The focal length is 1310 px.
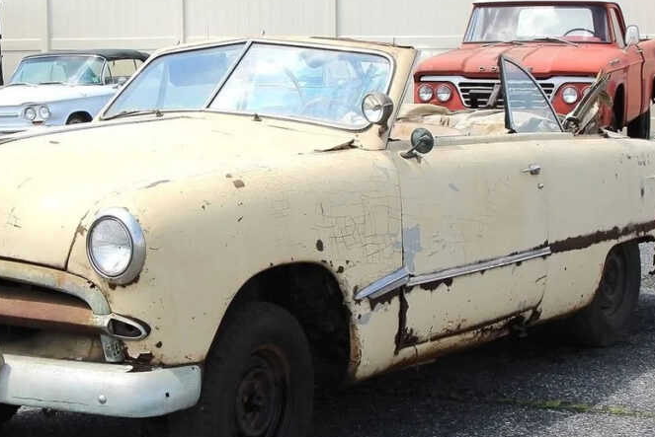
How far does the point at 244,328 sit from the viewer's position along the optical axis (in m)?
4.38

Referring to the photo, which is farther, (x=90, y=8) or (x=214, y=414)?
(x=90, y=8)

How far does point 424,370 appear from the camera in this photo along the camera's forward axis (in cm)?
642

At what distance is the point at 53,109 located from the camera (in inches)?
612

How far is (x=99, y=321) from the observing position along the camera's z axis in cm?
410

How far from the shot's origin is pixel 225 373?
4318mm

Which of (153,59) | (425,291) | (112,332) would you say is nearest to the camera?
(112,332)

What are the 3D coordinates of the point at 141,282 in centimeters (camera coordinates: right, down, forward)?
(-58, 20, 409)

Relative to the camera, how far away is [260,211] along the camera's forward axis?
4.45 meters

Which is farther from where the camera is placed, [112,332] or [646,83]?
[646,83]

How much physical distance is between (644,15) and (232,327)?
15969 mm

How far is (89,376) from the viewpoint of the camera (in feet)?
13.4

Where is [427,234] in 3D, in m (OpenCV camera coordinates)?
(0.40, 0.06, 5.24)

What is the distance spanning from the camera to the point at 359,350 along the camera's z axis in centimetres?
493

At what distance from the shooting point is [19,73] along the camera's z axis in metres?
17.0

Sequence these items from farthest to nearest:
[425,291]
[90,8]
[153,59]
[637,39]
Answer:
[90,8] → [637,39] → [153,59] → [425,291]

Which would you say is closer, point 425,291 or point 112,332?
point 112,332

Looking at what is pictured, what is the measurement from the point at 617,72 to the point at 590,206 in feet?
23.6

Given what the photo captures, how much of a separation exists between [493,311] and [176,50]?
1.96 metres

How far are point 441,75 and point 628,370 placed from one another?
22.7 ft

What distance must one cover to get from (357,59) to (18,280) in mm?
2036

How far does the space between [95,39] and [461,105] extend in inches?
451

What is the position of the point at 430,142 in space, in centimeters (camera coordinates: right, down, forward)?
(41, -30, 527)
